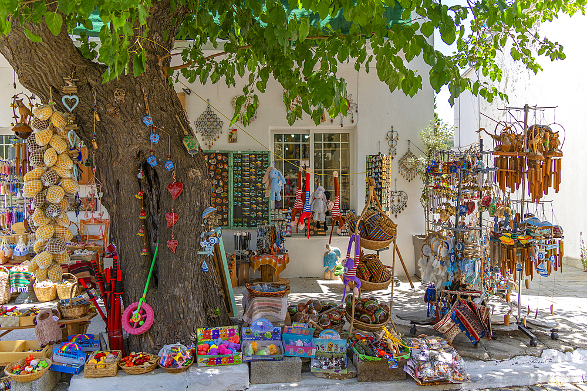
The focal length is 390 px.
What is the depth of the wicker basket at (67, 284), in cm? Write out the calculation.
Endpoints: (66, 272), (66, 298)
Actual size ≈ 36.1 cm
Apparent size = 298 - 272 = 26 px
Distance = focal length · actual size / apparent size = 390 · 36.1 / 26 = 541.5 cm
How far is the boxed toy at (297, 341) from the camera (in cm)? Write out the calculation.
Endpoints: (299, 322), (299, 356)
Actual size ≈ 30.5 cm
Apparent size = 356 - 322 = 34 px
Distance = focal length · actual size / apparent size = 390 · 30.5 / 34 = 349.9 cm
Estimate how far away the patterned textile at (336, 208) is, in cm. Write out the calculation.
Endpoints: (335, 195), (336, 217)
Actual size ≈ 24.9 cm
Apparent size = √((336 - 335)² + (217 - 195)²) = 22 px
Distance = focal length · actual size / apparent size = 390 · 24.9 / 22 = 441.4 cm
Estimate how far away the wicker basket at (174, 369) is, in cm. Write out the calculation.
Endpoints: (160, 366), (192, 364)
Actual size ≈ 26.8 cm
Apparent size = √((192 - 160)² + (366 - 364)²) = 32 px
Distance = focal length · actual size / apparent size = 390 · 26.8 / 32 = 326.6 cm
